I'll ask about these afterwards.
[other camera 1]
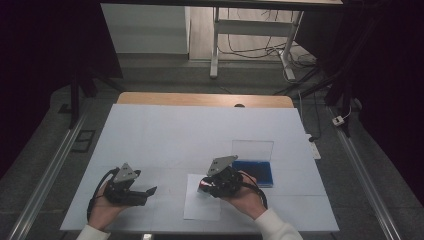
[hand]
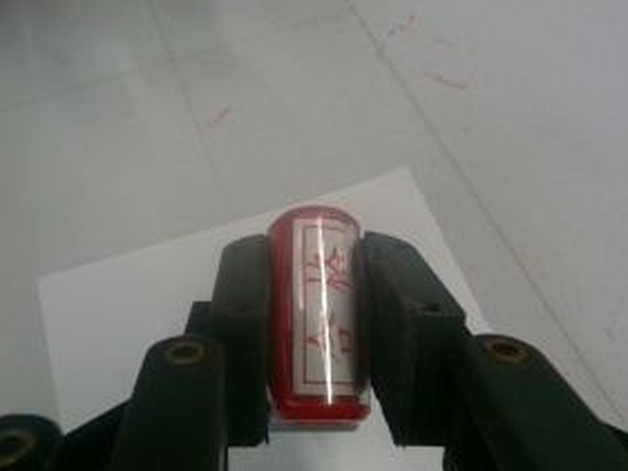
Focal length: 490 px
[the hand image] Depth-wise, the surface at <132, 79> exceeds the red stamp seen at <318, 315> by 12.5 centimetres.
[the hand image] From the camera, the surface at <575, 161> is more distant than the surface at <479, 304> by 3.1 centimetres.
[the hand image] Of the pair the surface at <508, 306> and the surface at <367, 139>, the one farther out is the surface at <367, 139>.
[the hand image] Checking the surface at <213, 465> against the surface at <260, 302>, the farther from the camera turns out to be the surface at <260, 302>.
